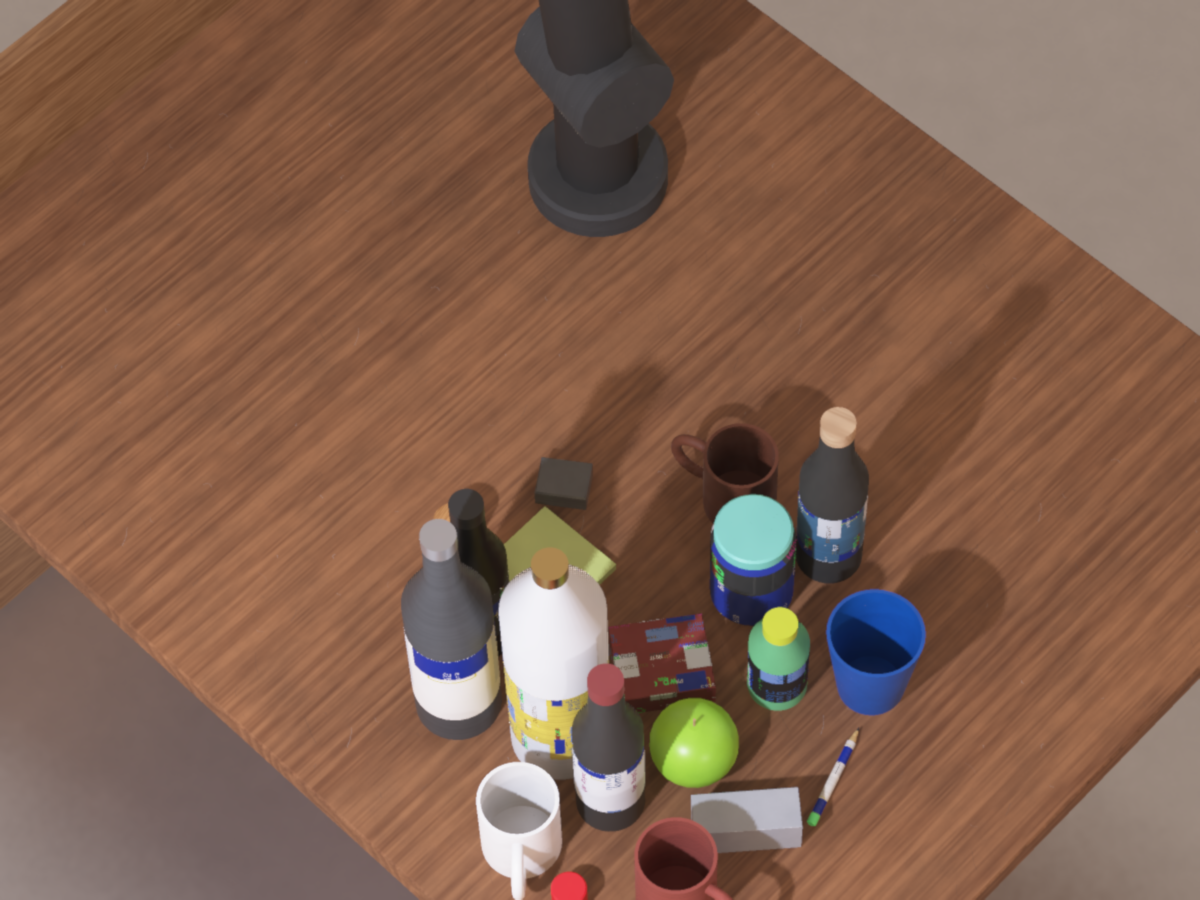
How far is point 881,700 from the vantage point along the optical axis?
3049 millimetres

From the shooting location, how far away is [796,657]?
9.902ft

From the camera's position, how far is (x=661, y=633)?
3.10 meters

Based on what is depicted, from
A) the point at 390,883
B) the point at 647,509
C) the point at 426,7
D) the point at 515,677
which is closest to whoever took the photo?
the point at 515,677

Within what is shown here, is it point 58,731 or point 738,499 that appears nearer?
point 738,499

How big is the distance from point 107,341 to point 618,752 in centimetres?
70.5

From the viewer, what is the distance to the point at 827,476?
118.53 inches

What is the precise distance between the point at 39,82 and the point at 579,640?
0.85 meters

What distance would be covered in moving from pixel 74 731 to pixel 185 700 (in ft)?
0.41

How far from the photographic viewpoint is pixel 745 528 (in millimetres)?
3047

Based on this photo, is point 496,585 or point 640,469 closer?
point 496,585

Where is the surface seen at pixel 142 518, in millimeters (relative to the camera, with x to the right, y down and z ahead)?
(-414, 62, 3199)

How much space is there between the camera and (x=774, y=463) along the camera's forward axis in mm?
3118

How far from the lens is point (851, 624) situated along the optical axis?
306.1 centimetres

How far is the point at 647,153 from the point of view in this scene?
10.982ft

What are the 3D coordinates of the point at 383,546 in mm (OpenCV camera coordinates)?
(-195, 87, 3179)

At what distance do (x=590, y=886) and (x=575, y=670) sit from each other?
0.23m
